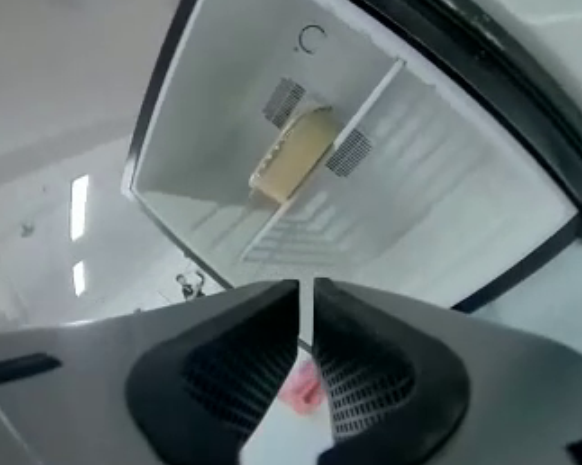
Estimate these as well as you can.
> Looking at this photo, what's the depth of the spot at (143,294)?
A. 225.5 centimetres
B. 468.9 centimetres
B. 468.9 centimetres
> The spot at (242,258) is how far from the camera?
A. 9.5 centimetres
B. 42.6 centimetres
C. 20.1 centimetres
B. 42.6 centimetres
> What depth would a depth sensor at the camera report for the spot at (518,251)?
A. 49.1 centimetres
B. 22.7 centimetres
B. 22.7 centimetres
> Which object lies further away from the lens, the spot at (226,33) or the spot at (366,148)?
A. the spot at (366,148)
B. the spot at (226,33)
A. the spot at (366,148)
> Say the depth of the spot at (381,137).
A. 26.2 centimetres
B. 39.7 centimetres
B. 39.7 centimetres
